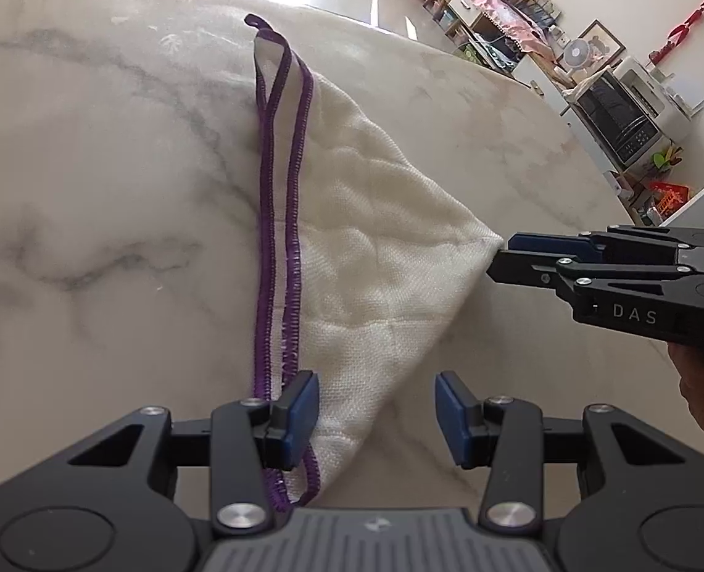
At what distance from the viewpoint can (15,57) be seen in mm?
188

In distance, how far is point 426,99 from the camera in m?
0.375

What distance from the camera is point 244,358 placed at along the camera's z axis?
17.5 cm

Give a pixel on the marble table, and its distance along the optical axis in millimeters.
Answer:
(50, 192), 166 millimeters

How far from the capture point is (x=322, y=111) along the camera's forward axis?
237 millimetres

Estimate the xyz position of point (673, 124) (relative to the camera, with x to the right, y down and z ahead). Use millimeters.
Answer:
(1454, -729, 1621)

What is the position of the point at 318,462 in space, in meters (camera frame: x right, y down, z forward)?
(-0.012, 0.061, 0.151)

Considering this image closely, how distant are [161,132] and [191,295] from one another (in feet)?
0.313

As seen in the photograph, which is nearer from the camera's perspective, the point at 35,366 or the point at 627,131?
the point at 35,366

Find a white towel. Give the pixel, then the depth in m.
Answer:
(371, 223), 0.221 m

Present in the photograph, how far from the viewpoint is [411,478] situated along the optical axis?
0.179 metres

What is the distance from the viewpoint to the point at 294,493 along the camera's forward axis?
14.3 centimetres

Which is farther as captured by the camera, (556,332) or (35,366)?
(556,332)

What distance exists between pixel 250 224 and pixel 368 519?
17.0 centimetres

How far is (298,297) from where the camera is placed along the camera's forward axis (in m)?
0.190

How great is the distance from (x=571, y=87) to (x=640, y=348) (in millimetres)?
2335

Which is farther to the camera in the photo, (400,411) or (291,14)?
(291,14)

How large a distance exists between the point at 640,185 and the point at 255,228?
7.207ft

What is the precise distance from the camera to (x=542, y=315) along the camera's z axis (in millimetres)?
284
